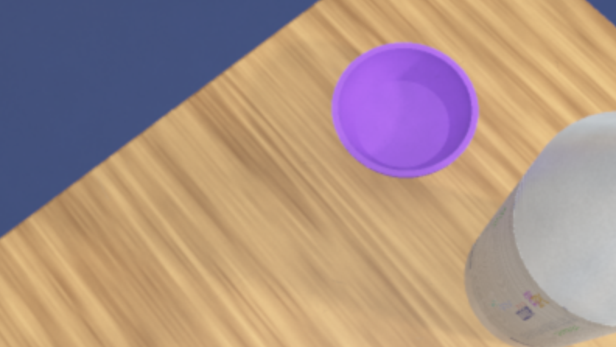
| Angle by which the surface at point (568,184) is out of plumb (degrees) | 29 |
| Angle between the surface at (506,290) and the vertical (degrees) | 0 |
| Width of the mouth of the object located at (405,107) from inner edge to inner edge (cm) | 6 |
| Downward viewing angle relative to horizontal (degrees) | 70 |
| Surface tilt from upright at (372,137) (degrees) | 90 |
